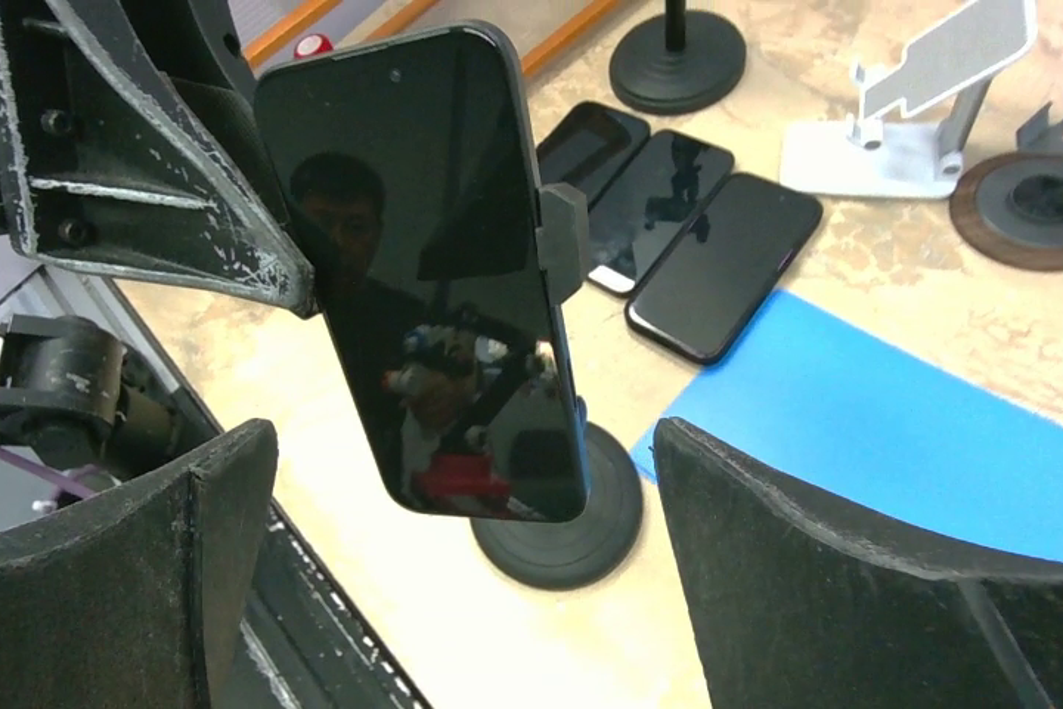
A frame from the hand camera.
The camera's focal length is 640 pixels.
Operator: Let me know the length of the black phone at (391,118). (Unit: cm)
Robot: 14.0 cm
